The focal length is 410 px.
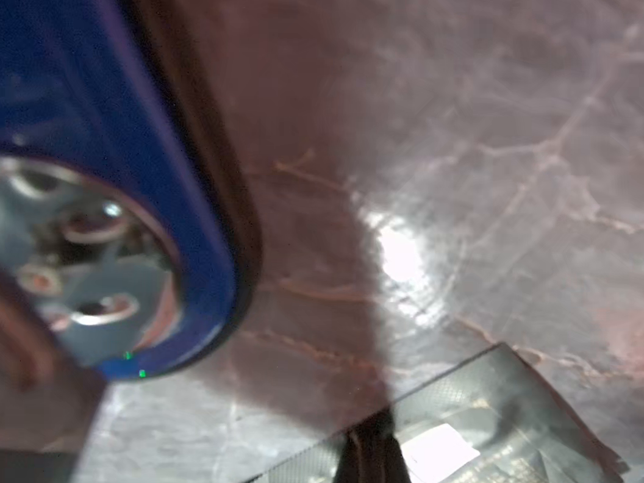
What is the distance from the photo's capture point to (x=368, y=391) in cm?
8.4

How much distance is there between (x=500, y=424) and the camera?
9.4cm

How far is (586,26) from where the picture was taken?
0.137ft

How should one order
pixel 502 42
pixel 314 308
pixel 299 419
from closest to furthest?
pixel 502 42 → pixel 314 308 → pixel 299 419

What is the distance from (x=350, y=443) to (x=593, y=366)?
55 millimetres

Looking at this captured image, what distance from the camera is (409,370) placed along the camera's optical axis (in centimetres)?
8.0

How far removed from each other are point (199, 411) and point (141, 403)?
0.034 feet

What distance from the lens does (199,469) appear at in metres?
0.099

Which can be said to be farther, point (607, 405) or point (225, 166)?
point (607, 405)

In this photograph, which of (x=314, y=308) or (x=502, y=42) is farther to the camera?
(x=314, y=308)

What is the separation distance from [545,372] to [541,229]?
0.039 metres

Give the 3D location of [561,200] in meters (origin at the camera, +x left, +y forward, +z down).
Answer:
(-0.035, 0.056, -0.006)

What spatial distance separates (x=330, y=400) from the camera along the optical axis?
0.278ft

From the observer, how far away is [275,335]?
0.235 feet

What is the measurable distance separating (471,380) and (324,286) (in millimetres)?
41

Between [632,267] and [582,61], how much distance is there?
0.039 meters

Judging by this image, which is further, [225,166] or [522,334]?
[522,334]

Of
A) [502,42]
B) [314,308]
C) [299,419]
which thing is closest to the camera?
[502,42]

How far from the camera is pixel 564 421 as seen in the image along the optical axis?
0.314 feet

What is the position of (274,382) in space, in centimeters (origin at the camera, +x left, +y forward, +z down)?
(0.8, 8.0, 2.5)

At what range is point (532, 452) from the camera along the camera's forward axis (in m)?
0.104

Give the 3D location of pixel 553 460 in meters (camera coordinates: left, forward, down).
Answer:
(-0.064, 0.108, 0.057)

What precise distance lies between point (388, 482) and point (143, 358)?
50 mm
